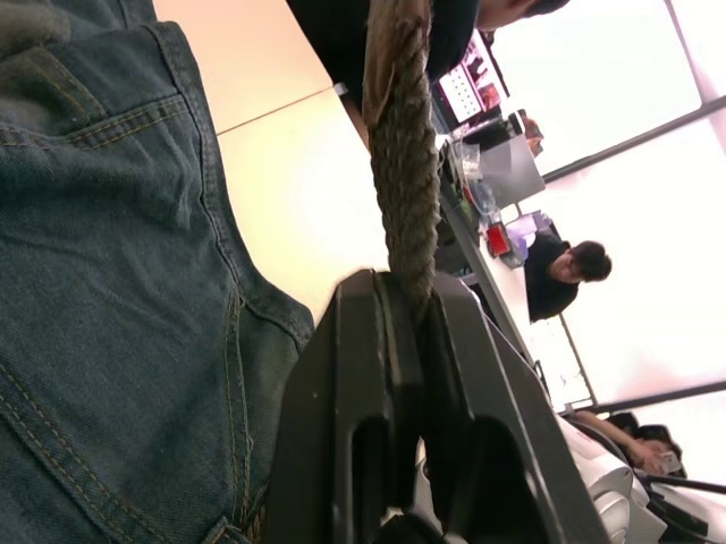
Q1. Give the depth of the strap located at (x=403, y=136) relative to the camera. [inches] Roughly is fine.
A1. About 3in from the camera.

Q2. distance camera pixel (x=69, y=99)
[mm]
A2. It's 209mm away.

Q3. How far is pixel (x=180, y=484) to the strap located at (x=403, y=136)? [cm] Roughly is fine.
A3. Estimated: 20cm.

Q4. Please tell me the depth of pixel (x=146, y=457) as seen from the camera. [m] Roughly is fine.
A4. 0.20m, roughly.

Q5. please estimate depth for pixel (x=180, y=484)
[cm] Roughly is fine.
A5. Roughly 21cm from the viewpoint.

